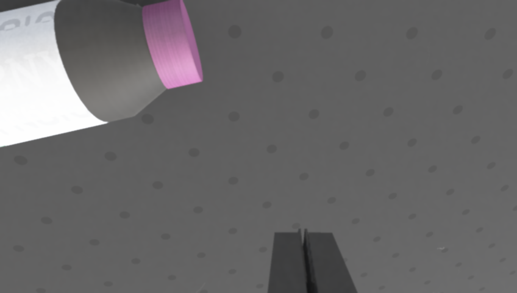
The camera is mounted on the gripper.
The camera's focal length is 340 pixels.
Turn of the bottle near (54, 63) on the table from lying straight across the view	10°
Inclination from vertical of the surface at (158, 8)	16°
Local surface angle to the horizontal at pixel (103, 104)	21°
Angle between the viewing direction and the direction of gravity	35°
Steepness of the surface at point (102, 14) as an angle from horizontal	64°
